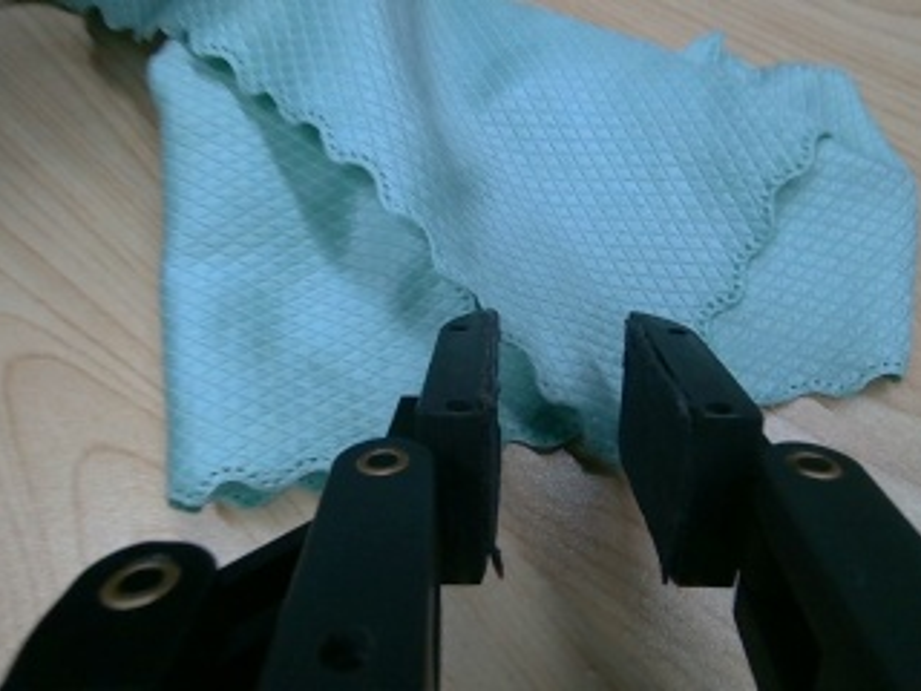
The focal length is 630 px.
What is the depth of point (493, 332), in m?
0.091
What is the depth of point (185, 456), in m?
0.097
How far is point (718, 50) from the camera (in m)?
0.152
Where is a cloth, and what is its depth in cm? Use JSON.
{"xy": [536, 185], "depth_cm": 12.3}
